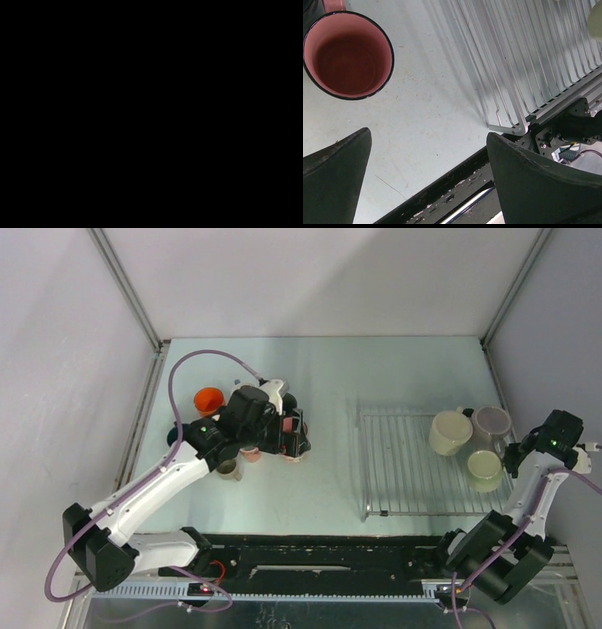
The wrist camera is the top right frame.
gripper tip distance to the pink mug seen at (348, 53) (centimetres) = 22
